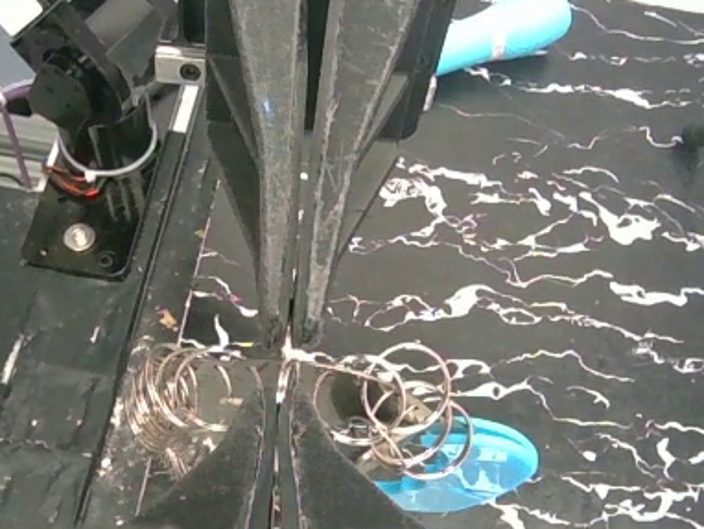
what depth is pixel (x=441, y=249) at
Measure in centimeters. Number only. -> 50.0
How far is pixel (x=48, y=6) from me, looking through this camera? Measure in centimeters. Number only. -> 35.7
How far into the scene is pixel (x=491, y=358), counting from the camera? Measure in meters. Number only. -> 0.465
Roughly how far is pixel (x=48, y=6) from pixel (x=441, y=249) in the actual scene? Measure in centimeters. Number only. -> 28.2
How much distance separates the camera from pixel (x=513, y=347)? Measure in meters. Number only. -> 0.472
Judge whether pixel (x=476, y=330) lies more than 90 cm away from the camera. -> No.
